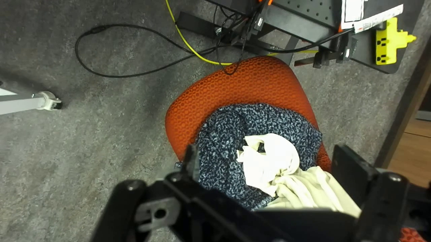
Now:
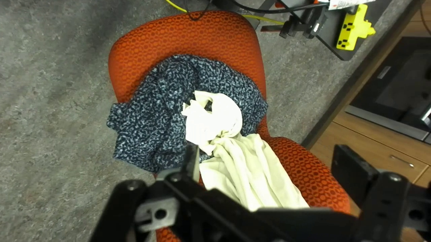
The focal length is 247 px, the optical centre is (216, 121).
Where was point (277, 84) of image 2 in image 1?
[328, 107]
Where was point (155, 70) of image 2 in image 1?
[205, 125]
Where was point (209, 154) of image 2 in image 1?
[273, 195]
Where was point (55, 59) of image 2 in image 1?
[123, 132]
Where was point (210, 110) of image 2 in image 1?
[263, 151]
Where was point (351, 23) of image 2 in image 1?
[385, 38]
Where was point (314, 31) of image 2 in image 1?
[346, 57]
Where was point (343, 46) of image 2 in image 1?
[384, 61]
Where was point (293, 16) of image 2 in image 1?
[321, 48]
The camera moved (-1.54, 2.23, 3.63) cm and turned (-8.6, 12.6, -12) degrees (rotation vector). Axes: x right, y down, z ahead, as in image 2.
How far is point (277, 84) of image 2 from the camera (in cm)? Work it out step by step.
In image 1: (328, 107)
Lens distortion: small
Without the rotation = (328, 107) rotated by (8.6, -12.6, 12) degrees = (273, 89)
Disparity in y = 89 - 84 = 5 px, too small to triangulate
Estimated depth: about 147.8 cm
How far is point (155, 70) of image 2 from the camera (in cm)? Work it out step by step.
In image 1: (205, 125)
Lens distortion: small
Without the rotation = (205, 125) rotated by (8.6, -12.6, 12) degrees = (152, 79)
Disparity in y = 79 - 70 = 9 px, too small to triangulate
Estimated depth: about 72.3 cm
